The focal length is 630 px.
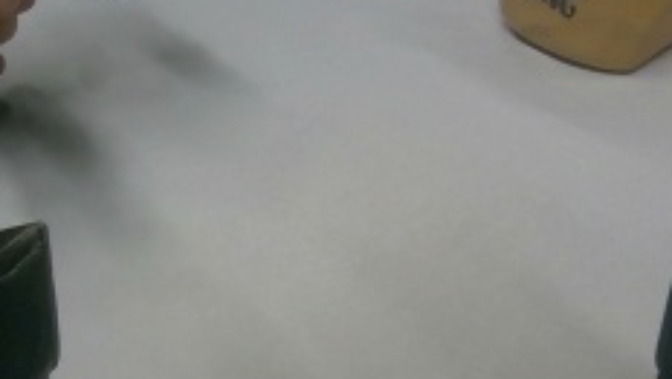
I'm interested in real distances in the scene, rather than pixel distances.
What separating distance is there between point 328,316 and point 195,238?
6.8 cm

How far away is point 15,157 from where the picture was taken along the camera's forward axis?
1.008 ft

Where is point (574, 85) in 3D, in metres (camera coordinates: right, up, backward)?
(0.100, 0.043, -0.273)

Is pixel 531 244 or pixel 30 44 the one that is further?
pixel 30 44

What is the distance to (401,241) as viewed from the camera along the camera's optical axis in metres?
0.227

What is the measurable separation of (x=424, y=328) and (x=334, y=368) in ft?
0.102

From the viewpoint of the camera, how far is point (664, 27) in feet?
0.850

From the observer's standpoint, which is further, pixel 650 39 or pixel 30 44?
pixel 30 44

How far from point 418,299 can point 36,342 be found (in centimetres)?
14.5

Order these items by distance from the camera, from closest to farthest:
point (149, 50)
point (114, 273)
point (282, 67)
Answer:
point (114, 273), point (282, 67), point (149, 50)

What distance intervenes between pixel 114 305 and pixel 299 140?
106 mm

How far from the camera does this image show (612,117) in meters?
0.254

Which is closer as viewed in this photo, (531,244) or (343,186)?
(531,244)

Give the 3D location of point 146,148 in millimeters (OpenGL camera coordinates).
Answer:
(-90, 19, -293)

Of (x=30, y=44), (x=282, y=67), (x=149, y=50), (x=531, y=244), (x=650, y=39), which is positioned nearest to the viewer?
(x=531, y=244)

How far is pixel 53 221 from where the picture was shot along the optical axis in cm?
26.8

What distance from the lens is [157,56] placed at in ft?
1.161

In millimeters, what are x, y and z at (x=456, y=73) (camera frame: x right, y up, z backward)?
(54, 52, -293)

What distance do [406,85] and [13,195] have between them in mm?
191

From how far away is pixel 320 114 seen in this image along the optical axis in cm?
28.9

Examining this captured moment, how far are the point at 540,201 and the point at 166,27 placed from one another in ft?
0.819

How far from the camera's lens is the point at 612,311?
0.194m

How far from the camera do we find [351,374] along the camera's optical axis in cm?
19.2
